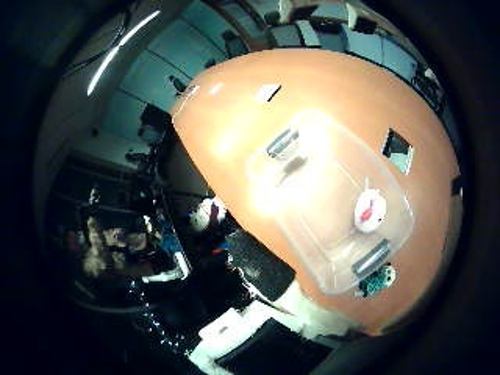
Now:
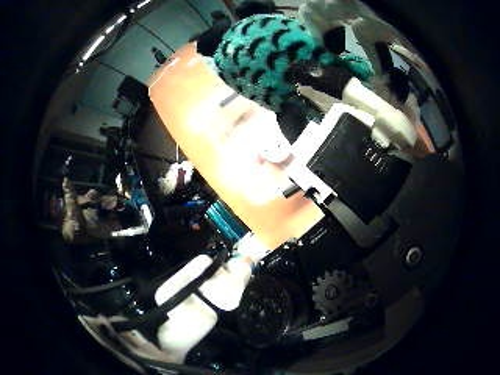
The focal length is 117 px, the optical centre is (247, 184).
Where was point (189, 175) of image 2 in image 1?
[223, 213]
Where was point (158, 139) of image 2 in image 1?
[186, 172]
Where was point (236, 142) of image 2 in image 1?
[289, 198]
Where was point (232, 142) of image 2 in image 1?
[283, 197]
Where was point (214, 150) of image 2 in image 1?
[261, 205]
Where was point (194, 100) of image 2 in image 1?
[225, 138]
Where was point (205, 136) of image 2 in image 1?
[247, 186]
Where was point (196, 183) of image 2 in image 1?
[230, 221]
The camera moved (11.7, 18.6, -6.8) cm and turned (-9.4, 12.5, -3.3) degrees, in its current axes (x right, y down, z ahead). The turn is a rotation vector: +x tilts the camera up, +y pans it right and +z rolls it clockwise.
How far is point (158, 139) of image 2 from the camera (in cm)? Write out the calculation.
Match in image 1: (186, 172)
Lens distortion: too large to triangulate
Depth by eye ≈ 220.5 cm
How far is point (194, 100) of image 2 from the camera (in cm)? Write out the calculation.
Match in image 1: (225, 138)
Lens distortion: too large to triangulate
Depth by eye ≈ 70.7 cm
